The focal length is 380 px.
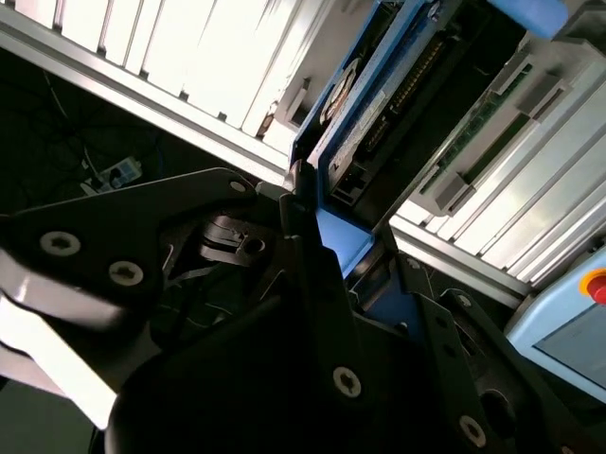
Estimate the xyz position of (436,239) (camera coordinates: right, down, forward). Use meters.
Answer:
(0.151, 0.016, 0.420)

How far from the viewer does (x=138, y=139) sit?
1.244 m

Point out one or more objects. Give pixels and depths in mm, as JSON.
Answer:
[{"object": "disk", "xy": [374, 113], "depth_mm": 128}]

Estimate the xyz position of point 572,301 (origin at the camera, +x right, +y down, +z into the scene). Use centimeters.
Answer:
(29.8, 8.4, 40.9)

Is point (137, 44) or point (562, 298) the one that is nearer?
point (137, 44)

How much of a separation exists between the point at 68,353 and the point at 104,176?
141.3 cm

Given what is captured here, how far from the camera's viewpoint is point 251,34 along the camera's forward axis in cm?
32.2

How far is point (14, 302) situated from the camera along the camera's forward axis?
0.065 metres

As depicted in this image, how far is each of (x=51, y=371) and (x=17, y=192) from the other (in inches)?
64.12

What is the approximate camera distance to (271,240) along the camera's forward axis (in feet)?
0.367

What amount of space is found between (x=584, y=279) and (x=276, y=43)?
1.293 feet

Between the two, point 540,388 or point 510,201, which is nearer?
point 540,388

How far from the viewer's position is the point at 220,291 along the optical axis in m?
1.532

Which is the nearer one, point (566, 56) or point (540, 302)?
point (566, 56)

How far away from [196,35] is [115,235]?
30.6 centimetres

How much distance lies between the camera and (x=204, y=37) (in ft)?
1.067

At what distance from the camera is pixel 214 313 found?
160.1cm

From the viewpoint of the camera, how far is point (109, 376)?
0.062 metres
